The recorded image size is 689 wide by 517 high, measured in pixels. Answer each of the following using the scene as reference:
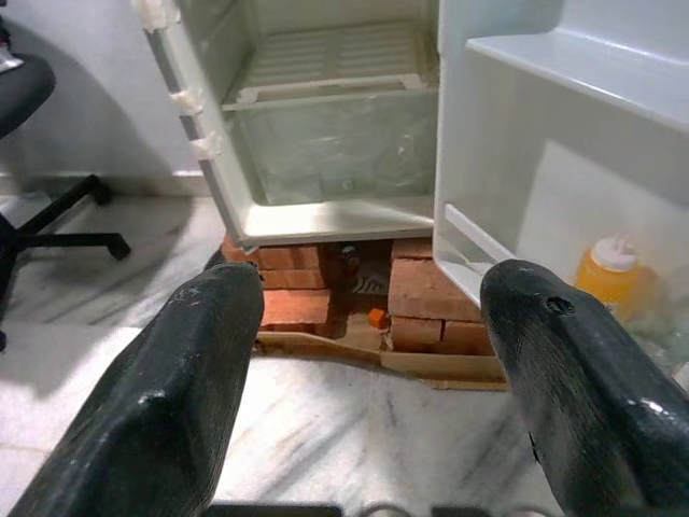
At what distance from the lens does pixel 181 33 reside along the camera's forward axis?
0.624 meters

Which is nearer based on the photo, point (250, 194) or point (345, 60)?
point (345, 60)

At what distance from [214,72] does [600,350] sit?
782mm

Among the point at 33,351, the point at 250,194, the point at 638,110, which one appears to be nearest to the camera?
the point at 638,110

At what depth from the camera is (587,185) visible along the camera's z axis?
45.1cm

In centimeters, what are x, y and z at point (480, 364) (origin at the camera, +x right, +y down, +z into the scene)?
(25.2, 20.3, 82.3)

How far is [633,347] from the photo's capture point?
6.4cm

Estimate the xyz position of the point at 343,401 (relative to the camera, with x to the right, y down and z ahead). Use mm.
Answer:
(-5, 283, 857)

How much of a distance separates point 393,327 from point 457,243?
0.938 feet

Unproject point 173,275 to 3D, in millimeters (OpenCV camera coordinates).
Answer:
(-456, 50, 1161)

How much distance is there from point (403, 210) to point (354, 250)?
230mm

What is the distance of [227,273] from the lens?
88 millimetres

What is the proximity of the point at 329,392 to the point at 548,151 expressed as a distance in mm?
604

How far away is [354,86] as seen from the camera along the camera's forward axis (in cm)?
72.4

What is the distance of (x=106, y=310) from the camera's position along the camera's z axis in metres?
1.104

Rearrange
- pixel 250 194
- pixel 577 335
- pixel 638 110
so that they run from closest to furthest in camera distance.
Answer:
1. pixel 577 335
2. pixel 638 110
3. pixel 250 194

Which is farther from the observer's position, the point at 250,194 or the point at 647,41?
the point at 250,194

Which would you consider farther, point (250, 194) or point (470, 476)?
point (250, 194)

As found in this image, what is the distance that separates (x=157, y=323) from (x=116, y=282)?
1248 mm

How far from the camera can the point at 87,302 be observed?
44.73 inches

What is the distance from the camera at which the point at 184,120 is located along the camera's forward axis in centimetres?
67.8

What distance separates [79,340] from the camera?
1.046 m
